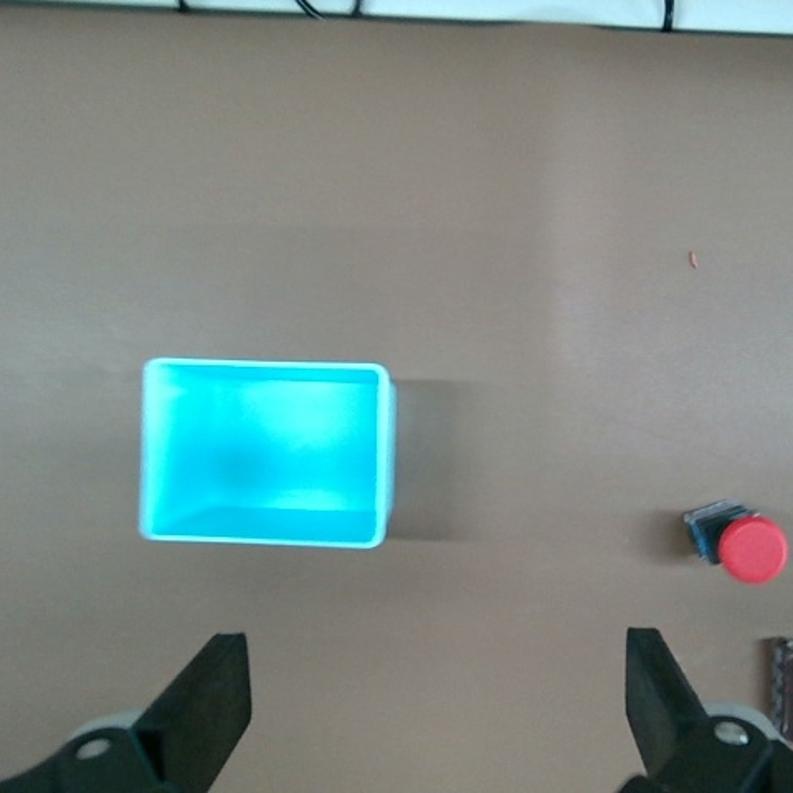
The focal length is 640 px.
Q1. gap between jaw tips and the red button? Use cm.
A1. roughly 25.9 cm

